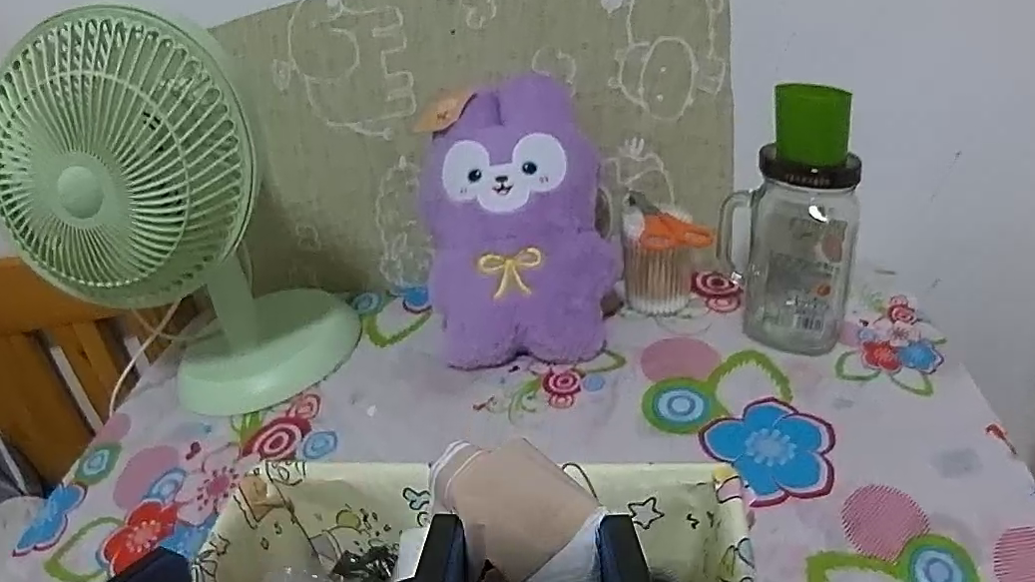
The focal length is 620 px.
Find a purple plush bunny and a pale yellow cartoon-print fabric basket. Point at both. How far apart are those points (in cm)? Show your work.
Purple plush bunny: pixel (521, 275), depth ≈ 41.3 cm
Pale yellow cartoon-print fabric basket: pixel (293, 513), depth ≈ 24.5 cm
Gap in the image plane ≈ 15.9 cm
Depth gap = 41.3 - 24.5 = 16.8 cm
Straight-line distance = √(gap in the image plane² + depth gap²) = √(15.9² + 16.8²) = 23.1 cm
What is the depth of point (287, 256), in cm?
56.9
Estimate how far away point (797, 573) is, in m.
0.274
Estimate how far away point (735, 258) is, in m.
0.453
